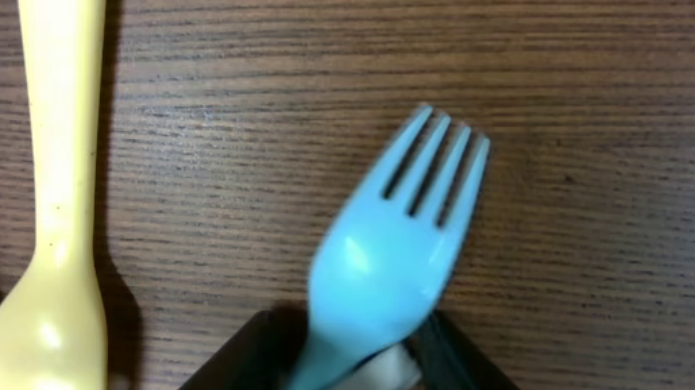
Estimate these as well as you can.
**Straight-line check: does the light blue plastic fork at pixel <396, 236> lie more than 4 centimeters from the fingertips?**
nope

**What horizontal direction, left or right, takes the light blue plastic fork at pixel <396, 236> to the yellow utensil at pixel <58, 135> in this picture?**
left

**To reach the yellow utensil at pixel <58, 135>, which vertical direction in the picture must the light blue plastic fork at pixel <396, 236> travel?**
up

